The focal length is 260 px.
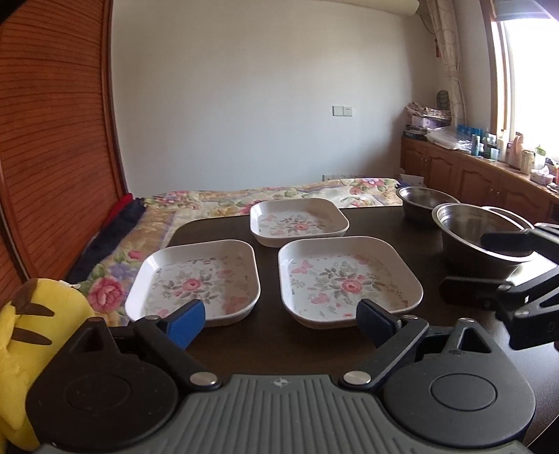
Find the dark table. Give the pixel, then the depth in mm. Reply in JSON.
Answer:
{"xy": [272, 349], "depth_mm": 217}

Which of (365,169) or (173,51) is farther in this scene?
(365,169)

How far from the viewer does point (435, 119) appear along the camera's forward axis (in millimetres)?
1731

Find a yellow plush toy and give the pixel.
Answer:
(24, 334)

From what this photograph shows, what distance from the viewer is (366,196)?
1.301 m

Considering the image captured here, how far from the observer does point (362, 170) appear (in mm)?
2200

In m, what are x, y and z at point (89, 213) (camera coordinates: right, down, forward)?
(-0.760, -0.117, 0.810)

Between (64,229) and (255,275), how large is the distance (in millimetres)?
797

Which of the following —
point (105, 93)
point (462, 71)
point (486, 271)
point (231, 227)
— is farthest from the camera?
point (462, 71)

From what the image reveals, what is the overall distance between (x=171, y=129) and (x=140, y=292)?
1.977m

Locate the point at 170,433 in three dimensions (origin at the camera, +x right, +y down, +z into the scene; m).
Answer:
(-0.023, 0.039, 0.039)

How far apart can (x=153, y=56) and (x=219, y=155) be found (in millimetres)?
1072

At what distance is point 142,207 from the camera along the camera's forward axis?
111.3cm

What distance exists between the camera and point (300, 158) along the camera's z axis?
209.2 centimetres

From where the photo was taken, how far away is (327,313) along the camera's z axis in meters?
0.251

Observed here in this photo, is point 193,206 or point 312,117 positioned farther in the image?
point 312,117

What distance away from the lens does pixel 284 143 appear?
2.019 meters

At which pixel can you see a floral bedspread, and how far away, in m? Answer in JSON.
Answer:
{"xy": [244, 199], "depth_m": 1.324}

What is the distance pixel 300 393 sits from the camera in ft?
0.181

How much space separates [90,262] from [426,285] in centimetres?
86.4
